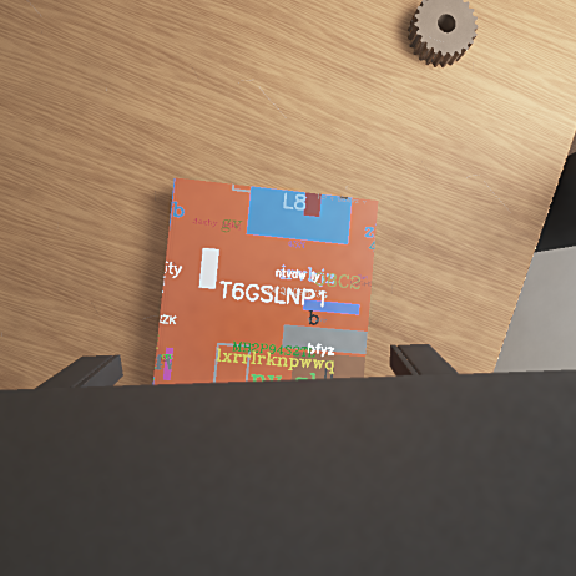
In the wrist view, how should the gripper be shifted to sit in line with the spot at (400, 82)?
(A) left by 10.5 cm, up by 16.2 cm
(B) right by 10.5 cm, up by 16.2 cm
(C) left by 10.5 cm, down by 16.2 cm
(D) right by 10.5 cm, down by 16.2 cm
B
Could you tell me the side and height adjustment to line the gripper up with the gear?
(A) left by 14.3 cm, down by 20.9 cm
(B) left by 14.3 cm, up by 20.9 cm
(C) right by 14.3 cm, down by 20.9 cm
(D) right by 14.3 cm, up by 20.9 cm
D
Identify whether the spot at (172, 117) is left or right of the gripper in the image.
(A) left
(B) right
A
